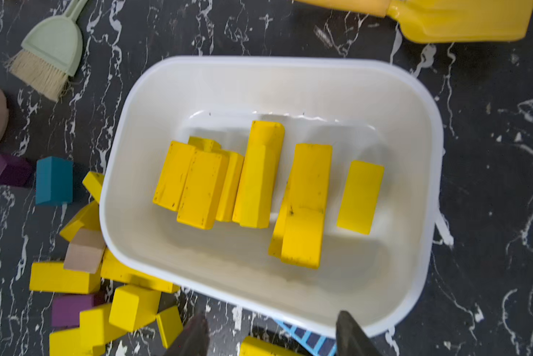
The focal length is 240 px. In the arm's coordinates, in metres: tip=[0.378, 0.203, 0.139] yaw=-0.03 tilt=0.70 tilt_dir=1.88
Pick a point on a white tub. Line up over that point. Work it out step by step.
White tub: pixel (359, 106)
Where the gripper would land: (311, 277)
Gap right in the image ~ 0.044 m
Gap up in the image ~ 0.128 m
Image right, in the arm's axes = (cos(yaw), sin(yaw)) = (cos(-0.03), sin(-0.03)) = (1.000, -0.030)
Image up, in the arm's axes = (-sin(yaw), cos(yaw)) = (0.030, 1.000)
Move = gap right * image right + gap up * image up = 0.044 * (1.000, -0.030) + 0.128 * (0.030, 1.000) = (0.048, 0.127) m
Goal = tip + move = (0.378, 0.203) + (0.048, 0.127) = (0.426, 0.330) m
Distance to move = sqrt(0.048**2 + 0.127**2) = 0.136 m
Lined up to begin with (within 0.02 m)? 0.136 >= 0.02, so no
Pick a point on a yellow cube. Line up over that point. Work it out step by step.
Yellow cube: pixel (180, 155)
Where the gripper would land: (311, 277)
Gap right in the image ~ -0.118 m
Gap up in the image ~ 0.100 m
Image right, in the arm's axes = (cos(yaw), sin(yaw)) = (cos(-0.03), sin(-0.03)) = (1.000, -0.030)
Image up, in the arm's axes = (-sin(yaw), cos(yaw)) = (0.030, 1.000)
Move = gap right * image right + gap up * image up = -0.118 * (1.000, -0.030) + 0.100 * (0.030, 1.000) = (-0.115, 0.104) m
Goal = tip + move = (0.378, 0.203) + (-0.115, 0.104) = (0.263, 0.307) m
Distance to move = sqrt((-0.115)**2 + 0.104**2) = 0.155 m
Lined up to begin with (within 0.02 m)? 0.155 >= 0.02, so no
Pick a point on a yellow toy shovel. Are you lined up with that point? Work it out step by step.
Yellow toy shovel: pixel (473, 2)
Where the gripper would land: (311, 277)
Gap right in the image ~ 0.136 m
Gap up in the image ~ 0.206 m
Image right, in the arm's axes = (cos(yaw), sin(yaw)) = (cos(-0.03), sin(-0.03)) = (1.000, -0.030)
Image up, in the arm's axes = (-sin(yaw), cos(yaw)) = (0.030, 1.000)
Move = gap right * image right + gap up * image up = 0.136 * (1.000, -0.030) + 0.206 * (0.030, 1.000) = (0.142, 0.202) m
Goal = tip + move = (0.378, 0.203) + (0.142, 0.202) = (0.520, 0.405) m
Distance to move = sqrt(0.142**2 + 0.202**2) = 0.247 m
Lined up (within 0.02 m)? 0.247 >= 0.02, so no
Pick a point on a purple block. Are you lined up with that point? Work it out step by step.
Purple block: pixel (10, 170)
Where the gripper would land: (311, 277)
Gap right in the image ~ -0.369 m
Gap up in the image ~ 0.103 m
Image right, in the arm's axes = (cos(yaw), sin(yaw)) = (cos(-0.03), sin(-0.03)) = (1.000, -0.030)
Image up, in the arm's axes = (-sin(yaw), cos(yaw)) = (0.030, 1.000)
Move = gap right * image right + gap up * image up = -0.369 * (1.000, -0.030) + 0.103 * (0.030, 1.000) = (-0.366, 0.114) m
Goal = tip + move = (0.378, 0.203) + (-0.366, 0.114) = (0.012, 0.317) m
Distance to move = sqrt((-0.366)**2 + 0.114**2) = 0.383 m
Lined up (within 0.02 m)? 0.383 >= 0.02, so no
